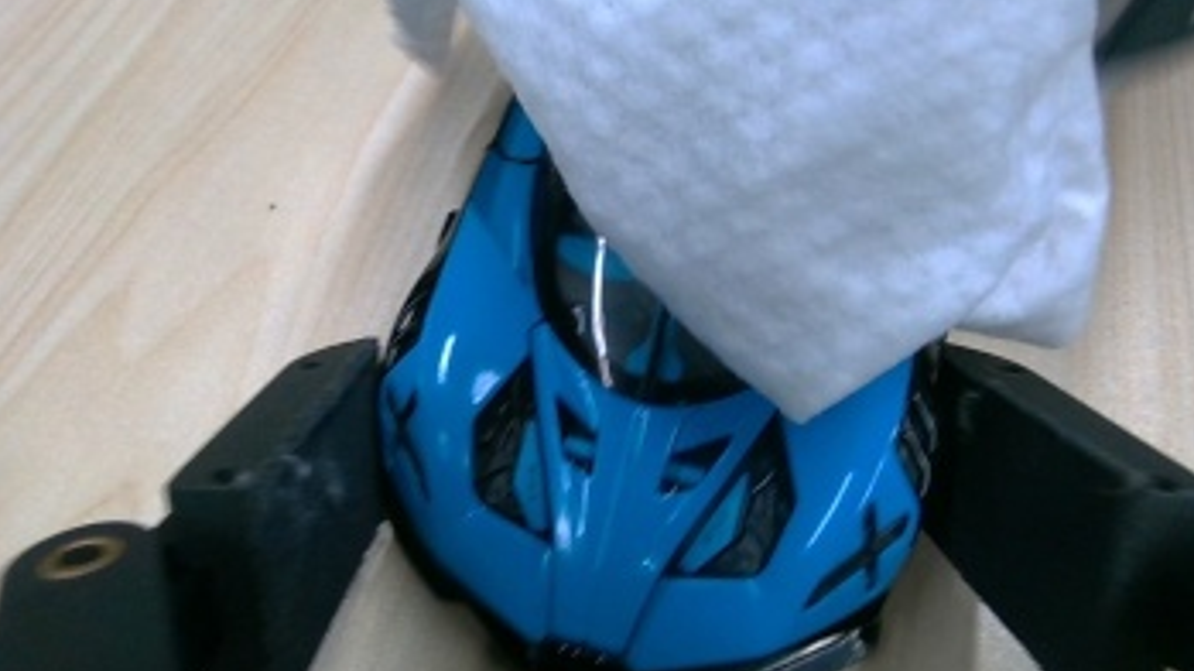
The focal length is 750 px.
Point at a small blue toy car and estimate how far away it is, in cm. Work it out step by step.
Position in the image: (668, 532)
Endpoints: (400, 310), (879, 610)
Size in pixels = sqrt((879 - 400)^2 + (610 - 310)^2) = 565 px
Physical size ≈ 6.2 cm
Depth = focal length * physical size / size in pixels = 750 * 6.2 / 565 = 8.2 cm
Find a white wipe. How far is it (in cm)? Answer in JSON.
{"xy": [805, 87], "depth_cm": 6.3}
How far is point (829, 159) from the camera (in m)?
0.065
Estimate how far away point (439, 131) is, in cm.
14.0
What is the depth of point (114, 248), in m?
0.134
